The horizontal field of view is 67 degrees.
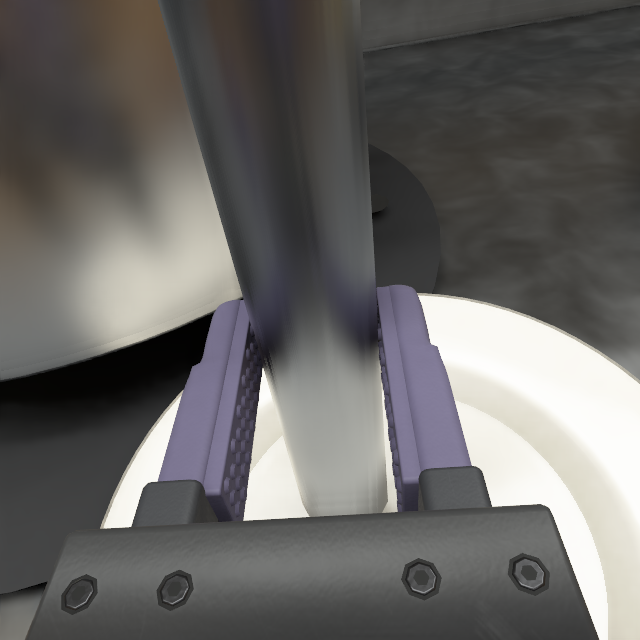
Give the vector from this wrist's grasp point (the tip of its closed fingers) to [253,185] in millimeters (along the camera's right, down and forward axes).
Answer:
(-11, -22, -47)

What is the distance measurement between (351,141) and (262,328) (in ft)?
0.15

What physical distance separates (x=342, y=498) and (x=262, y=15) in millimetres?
130

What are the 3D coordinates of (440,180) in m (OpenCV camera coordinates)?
(0.108, -0.125, 0.437)

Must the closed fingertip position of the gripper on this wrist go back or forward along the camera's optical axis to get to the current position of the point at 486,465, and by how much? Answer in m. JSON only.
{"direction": "forward", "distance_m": 0.073}

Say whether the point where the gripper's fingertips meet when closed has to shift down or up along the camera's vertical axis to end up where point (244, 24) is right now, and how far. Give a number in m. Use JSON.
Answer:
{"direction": "up", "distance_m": 0.040}

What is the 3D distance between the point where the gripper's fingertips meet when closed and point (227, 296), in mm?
129

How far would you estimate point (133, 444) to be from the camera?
0.840ft

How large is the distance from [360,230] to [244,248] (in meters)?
0.02

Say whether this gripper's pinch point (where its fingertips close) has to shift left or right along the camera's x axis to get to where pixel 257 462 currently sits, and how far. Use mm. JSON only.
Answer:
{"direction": "left", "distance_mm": 28}

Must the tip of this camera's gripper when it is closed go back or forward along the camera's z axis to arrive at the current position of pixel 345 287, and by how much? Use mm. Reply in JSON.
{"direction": "back", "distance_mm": 30}

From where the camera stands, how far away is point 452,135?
50.2 cm

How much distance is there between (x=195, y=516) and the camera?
0.08 metres

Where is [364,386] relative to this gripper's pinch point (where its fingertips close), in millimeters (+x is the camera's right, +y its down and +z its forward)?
(12, 18, -8)

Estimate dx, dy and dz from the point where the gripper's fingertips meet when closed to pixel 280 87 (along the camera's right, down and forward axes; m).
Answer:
(-0.005, -0.034, -0.058)

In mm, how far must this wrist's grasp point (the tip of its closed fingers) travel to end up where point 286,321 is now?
28

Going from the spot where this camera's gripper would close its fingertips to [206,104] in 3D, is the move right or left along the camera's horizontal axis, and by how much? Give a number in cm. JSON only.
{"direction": "left", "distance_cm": 1.7}

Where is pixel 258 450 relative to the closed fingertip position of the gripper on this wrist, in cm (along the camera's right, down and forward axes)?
(-2.8, 6.1, 9.2)

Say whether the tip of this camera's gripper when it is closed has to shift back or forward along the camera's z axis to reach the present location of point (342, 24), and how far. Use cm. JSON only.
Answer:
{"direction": "back", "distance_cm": 5.8}

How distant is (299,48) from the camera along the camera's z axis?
0.07 metres
